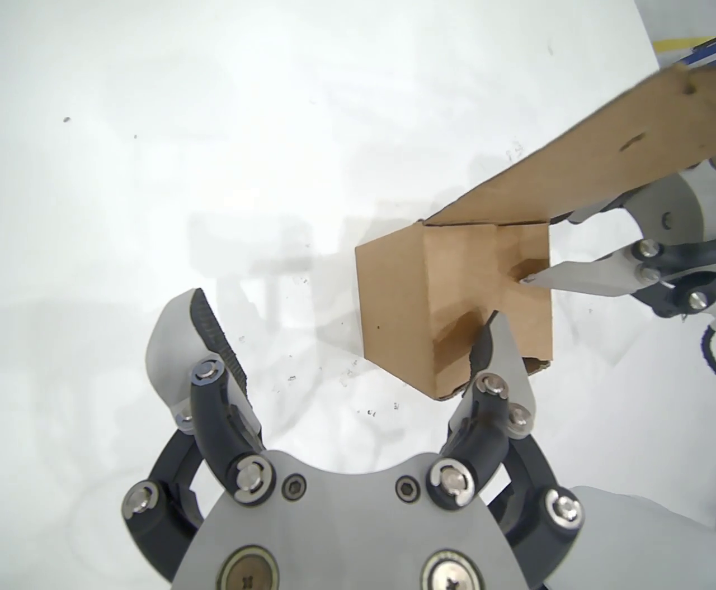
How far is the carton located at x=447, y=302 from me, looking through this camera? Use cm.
12.0 cm
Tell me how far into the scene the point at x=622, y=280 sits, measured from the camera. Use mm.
112 mm
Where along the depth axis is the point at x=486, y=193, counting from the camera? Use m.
0.089 m
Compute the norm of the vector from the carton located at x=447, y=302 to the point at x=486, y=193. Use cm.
4.9 cm
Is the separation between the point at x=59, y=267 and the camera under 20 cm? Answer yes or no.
Yes
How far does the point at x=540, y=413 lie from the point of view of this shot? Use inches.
10.3 in
